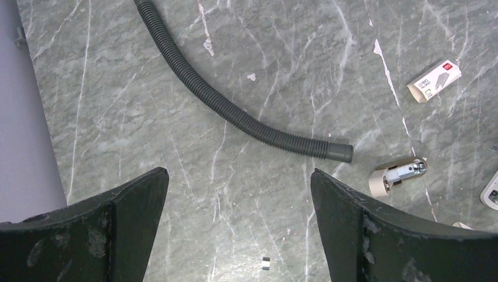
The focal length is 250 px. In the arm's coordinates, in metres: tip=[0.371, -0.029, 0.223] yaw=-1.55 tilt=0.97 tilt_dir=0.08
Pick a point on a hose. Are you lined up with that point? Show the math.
Hose: at (235, 114)
Going straight down, the gripper lands at: (257, 166)
Gap right in the picture ≈ -0.030 m
Gap up in the picture ≈ 0.069 m
Picture right, in the arm's axes = (cos(yaw), sin(yaw)) = (cos(-1.55), sin(-1.55)) = (0.021, -1.000)
Picture up, in the arm's axes = (-sin(yaw), cos(yaw)) = (1.000, 0.021)
Move = gap right * picture right + gap up * picture up = -0.030 * (0.021, -1.000) + 0.069 * (1.000, 0.021) = (0.068, 0.031) m
Goal = tip + move = (0.371, -0.029) + (0.068, 0.031) = (0.439, 0.002) m
Distance to move = sqrt(0.068^2 + 0.031^2) = 0.075 m
Lined up (within 0.02 m)? 0.075 >= 0.02, so no
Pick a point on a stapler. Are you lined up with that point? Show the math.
Stapler: at (398, 175)
Going straight down, the gripper lands at: (257, 166)
Gap right in the picture ≈ 0.182 m
Gap up in the picture ≈ -0.009 m
Picture right, in the arm's axes = (cos(yaw), sin(yaw)) = (cos(-1.55), sin(-1.55)) = (0.021, -1.000)
Picture up, in the arm's axes = (-sin(yaw), cos(yaw)) = (1.000, 0.021)
Move = gap right * picture right + gap up * picture up = 0.182 * (0.021, -1.000) + (-0.009) * (1.000, 0.021) = (-0.005, -0.182) m
Goal = tip + move = (0.371, -0.029) + (-0.005, -0.182) = (0.366, -0.211) m
Distance to move = sqrt((-0.005)^2 + (-0.182)^2) = 0.182 m
Lined up (within 0.02 m)? 0.182 >= 0.02, so no
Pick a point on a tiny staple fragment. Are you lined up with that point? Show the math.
Tiny staple fragment: at (265, 263)
Going straight down, the gripper lands at: (257, 166)
Gap right in the picture ≈ 0.012 m
Gap up in the picture ≈ -0.135 m
Picture right, in the arm's axes = (cos(yaw), sin(yaw)) = (cos(-1.55), sin(-1.55)) = (0.021, -1.000)
Picture up, in the arm's axes = (-sin(yaw), cos(yaw)) = (1.000, 0.021)
Move = gap right * picture right + gap up * picture up = 0.012 * (0.021, -1.000) + (-0.135) * (1.000, 0.021) = (-0.135, -0.015) m
Goal = tip + move = (0.371, -0.029) + (-0.135, -0.015) = (0.236, -0.044) m
Distance to move = sqrt((-0.135)^2 + (-0.015)^2) = 0.136 m
Lined up (within 0.02 m)? 0.136 >= 0.02, so no
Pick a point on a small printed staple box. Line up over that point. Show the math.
Small printed staple box: at (434, 82)
Going straight down, the gripper lands at: (257, 166)
Gap right in the picture ≈ 0.227 m
Gap up in the picture ≈ 0.109 m
Picture right, in the arm's axes = (cos(yaw), sin(yaw)) = (cos(-1.55), sin(-1.55)) = (0.021, -1.000)
Picture up, in the arm's axes = (-sin(yaw), cos(yaw)) = (1.000, 0.021)
Move = gap right * picture right + gap up * picture up = 0.227 * (0.021, -1.000) + 0.109 * (1.000, 0.021) = (0.114, -0.225) m
Goal = tip + move = (0.371, -0.029) + (0.114, -0.225) = (0.485, -0.254) m
Distance to move = sqrt(0.114^2 + (-0.225)^2) = 0.252 m
Lined up before moving (within 0.02 m)? 0.252 >= 0.02, so no
